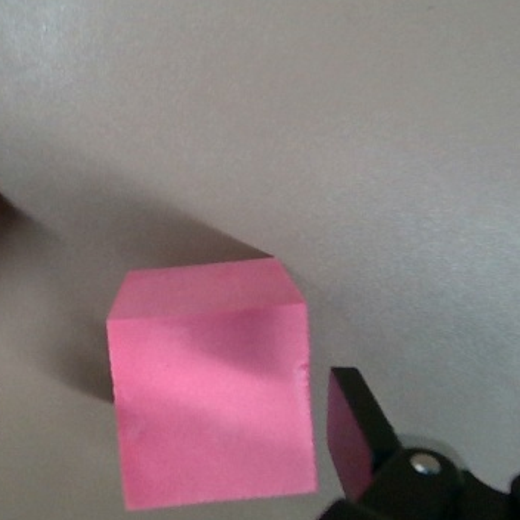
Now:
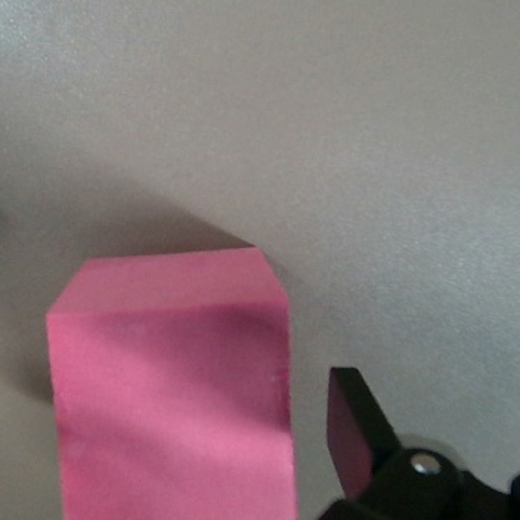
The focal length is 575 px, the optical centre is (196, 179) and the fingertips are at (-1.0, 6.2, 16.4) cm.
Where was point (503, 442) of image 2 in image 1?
[495, 424]
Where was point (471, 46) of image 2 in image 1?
[461, 78]
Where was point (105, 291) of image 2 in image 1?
[151, 300]
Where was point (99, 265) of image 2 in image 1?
[143, 276]
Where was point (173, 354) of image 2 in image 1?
[210, 352]
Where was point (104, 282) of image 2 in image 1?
[149, 292]
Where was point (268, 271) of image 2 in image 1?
[286, 278]
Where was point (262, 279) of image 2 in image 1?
[281, 286]
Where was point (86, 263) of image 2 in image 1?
[130, 274]
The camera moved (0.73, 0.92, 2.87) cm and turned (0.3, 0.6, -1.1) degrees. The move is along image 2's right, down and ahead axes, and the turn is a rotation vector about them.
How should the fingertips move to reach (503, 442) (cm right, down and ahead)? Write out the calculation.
In image 1: (495, 424)
Lens distortion: small, but the parallax is too slight for a reliable depth
Depth ≈ 20.8 cm
Right of the camera ≈ 11.2 cm
Down from the camera ≈ 9.7 cm
Offset = (right, down, depth) − fingertips = (11.2, 9.7, 20.8) − (-1.0, 6.2, 16.4) = (12.2, 3.5, 4.4) cm
Would the fingertips close on that exact spot? no
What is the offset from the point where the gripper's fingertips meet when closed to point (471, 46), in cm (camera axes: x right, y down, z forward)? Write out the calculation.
In image 1: (461, 78)
Lens distortion: small
Without the rotation = (461, 78) rotated by (-0.3, -0.6, 1.1) degrees = (455, 87)
Parallax in y = 87 − 46 = 41 px
Pixels from centre = 87 − 179 = -92 px
Depth = (focal length × move down − pixels from centre × move ahead) ÷ parallax = (575 × 0.92 − (-92) × 2.87) ÷ 41 = (529 − (-264.04)) ÷ 41 = 793.04 ÷ 41 = 19.3 cm
Right of the camera = (x − centre x) × depth ÷ focal length = (471 − 196) × 19.3 ÷ 575 = 9.2 cm
Down from the camera = (y − centre y) × depth ÷ focal length = (46 − 179) × 19.3 ÷ 575 = -4.5 cm
Offset = (right, down, depth) − fingertips = (9.2, -4.5, 19.3) − (-1.0, 6.2, 16.4) = (10.2, -10.7, 2.9) cm
Would the fingertips close on that exact spot? no
